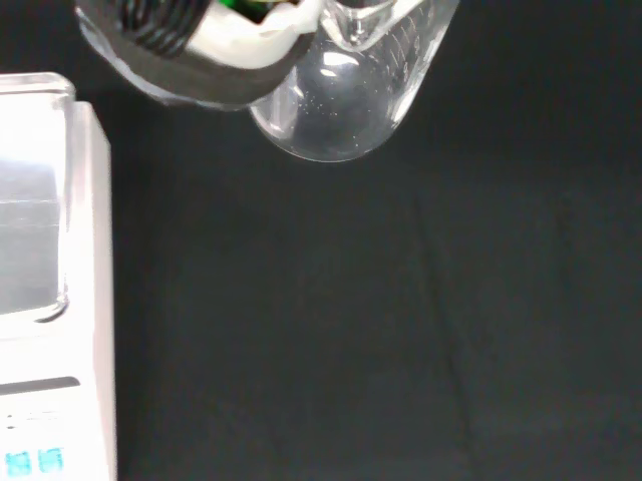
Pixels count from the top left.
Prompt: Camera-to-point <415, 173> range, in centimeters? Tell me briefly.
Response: 43.4 cm or so.

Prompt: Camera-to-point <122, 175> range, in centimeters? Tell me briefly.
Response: 41.2 cm or so.

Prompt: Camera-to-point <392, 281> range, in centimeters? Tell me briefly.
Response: 40.4 cm or so.

